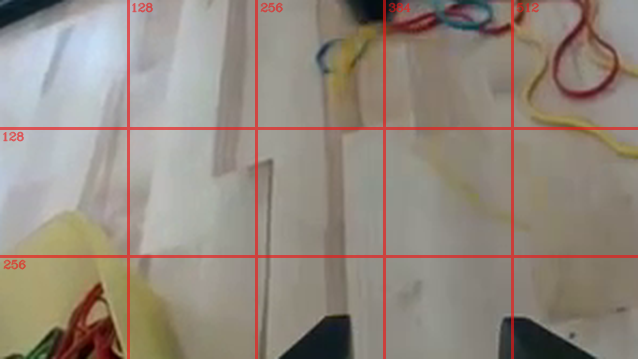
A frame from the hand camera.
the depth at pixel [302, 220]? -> The camera is 14.8 inches from pixel [302, 220].
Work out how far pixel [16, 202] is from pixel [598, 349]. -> Best guess: 16.0 inches.
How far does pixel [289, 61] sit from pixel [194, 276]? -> ~6.3 inches
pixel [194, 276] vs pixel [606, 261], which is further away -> Pixel [194, 276] sits farther back.
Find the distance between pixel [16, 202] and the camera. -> 19.8 inches.
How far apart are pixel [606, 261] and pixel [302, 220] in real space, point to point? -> Close to 6.3 inches.
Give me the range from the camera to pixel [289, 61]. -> The depth is 18.2 inches.
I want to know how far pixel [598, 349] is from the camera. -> Estimated at 10.4 inches.
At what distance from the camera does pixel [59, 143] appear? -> That's 20.7 inches.
